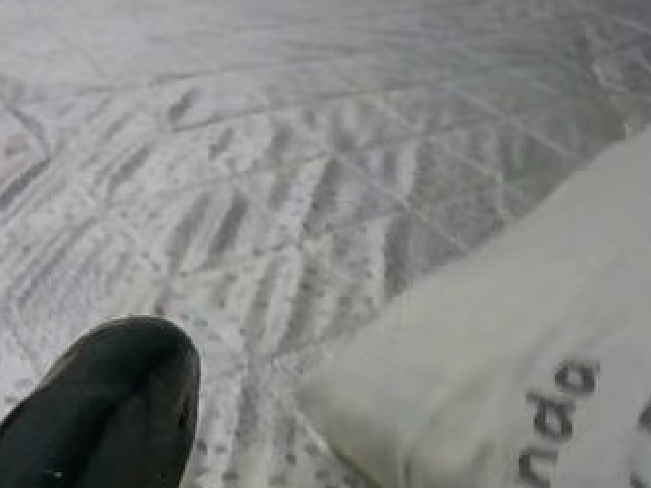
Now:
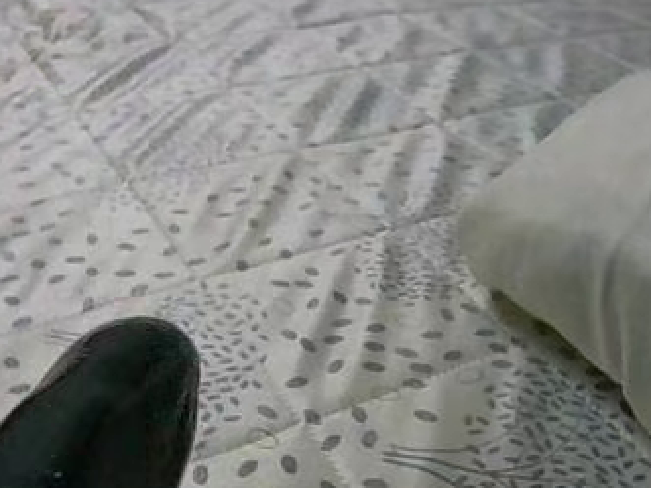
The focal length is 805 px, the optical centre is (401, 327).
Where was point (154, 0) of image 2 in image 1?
[34, 101]
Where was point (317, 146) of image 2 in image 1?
[187, 276]
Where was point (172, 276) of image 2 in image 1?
hidden
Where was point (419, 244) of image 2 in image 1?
[272, 384]
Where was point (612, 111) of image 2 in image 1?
[408, 316]
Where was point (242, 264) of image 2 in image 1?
hidden
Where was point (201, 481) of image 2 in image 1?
out of view
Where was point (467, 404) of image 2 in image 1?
out of view
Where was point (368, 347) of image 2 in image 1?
out of view
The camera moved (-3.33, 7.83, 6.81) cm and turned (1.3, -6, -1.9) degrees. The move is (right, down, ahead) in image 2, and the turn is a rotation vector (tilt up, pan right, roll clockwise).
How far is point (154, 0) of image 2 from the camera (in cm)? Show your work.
Same point in image 1: (34, 101)
Lens distortion: small
Corrected for the turn = (34, 101) rotated by (-1.3, 6, 1.9) degrees = (140, 119)
Parallax in y = 119 - 0 = 119 px
Pixels from centre = 119 - 327 = -208 px
Depth = (focal length * move down - pixels from centre * move ahead) / parallax = (805 * 7.83 - (-208) * 6.81) / 119 = (6303.15 - (-1416.48)) / 119 = 7719.63 / 119 = 64.9 cm
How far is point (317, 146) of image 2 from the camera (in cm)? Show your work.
Same point in image 1: (187, 276)
Lens distortion: small
Corrected for the turn = (187, 276) rotated by (-1.3, 6, 1.9) degrees = (277, 290)
Parallax in y = 290 - 146 = 144 px
Pixels from centre = 290 - 327 = -37 px
Depth = (focal length * move down - pixels from centre * move ahead) / parallax = (805 * 7.83 - (-37) * 6.81) / 144 = (6303.15 - (-251.97)) / 144 = 6555.12 / 144 = 45.5 cm
